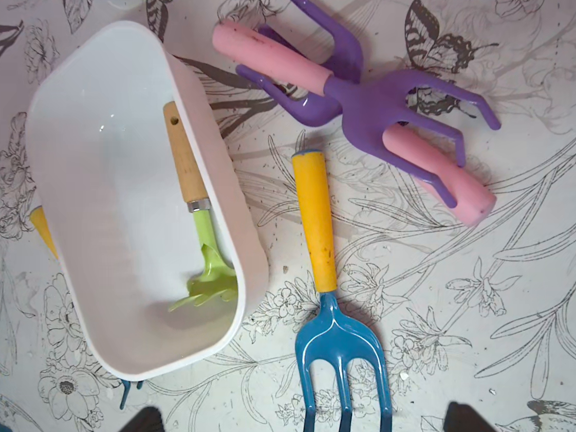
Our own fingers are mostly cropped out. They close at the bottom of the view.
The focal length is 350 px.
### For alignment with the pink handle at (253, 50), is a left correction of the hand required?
yes

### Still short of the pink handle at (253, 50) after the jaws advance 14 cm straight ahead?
yes

